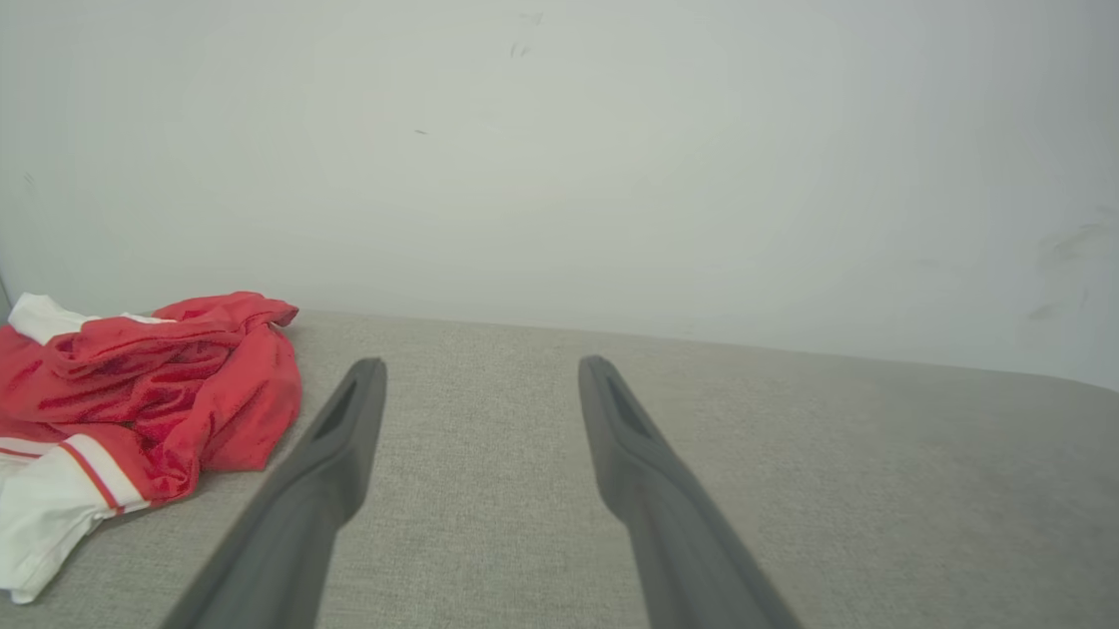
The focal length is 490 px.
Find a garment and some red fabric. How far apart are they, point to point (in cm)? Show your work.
Garment: at (131, 399), depth ~ 26.8 cm
Red fabric: at (180, 389), depth ~ 28.0 cm
Difference in the image plane ~ 2.1 cm
Depth difference = 28.0 - 26.8 = 1.2 cm
Straight-line distance = sqrt(difference in the image plane**2 + depth difference**2) = sqrt(2.1**2 + 1.2**2) = 2.4 cm
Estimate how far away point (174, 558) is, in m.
0.23
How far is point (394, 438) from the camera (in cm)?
31.1
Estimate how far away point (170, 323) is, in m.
0.29
